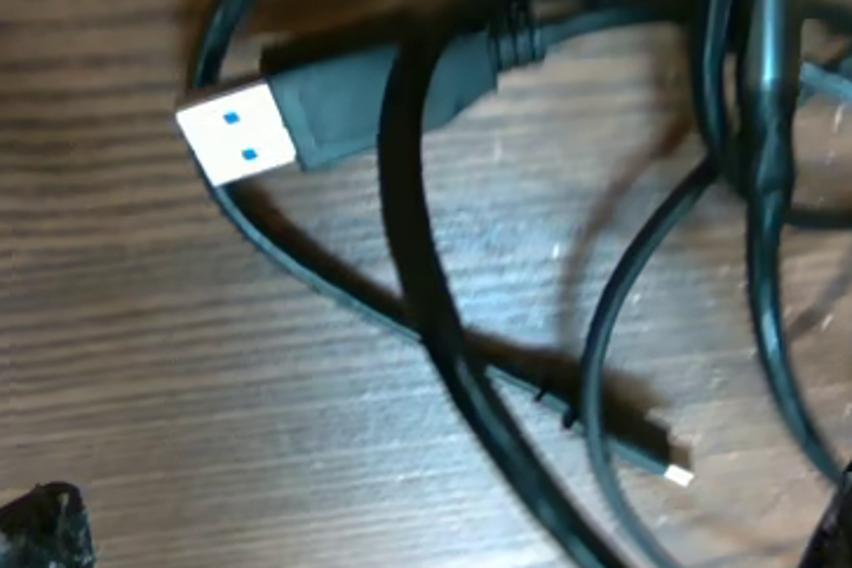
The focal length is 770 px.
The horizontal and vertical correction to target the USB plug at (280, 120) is 23mm to the left and 45mm up.
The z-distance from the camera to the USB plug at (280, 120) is 98mm.
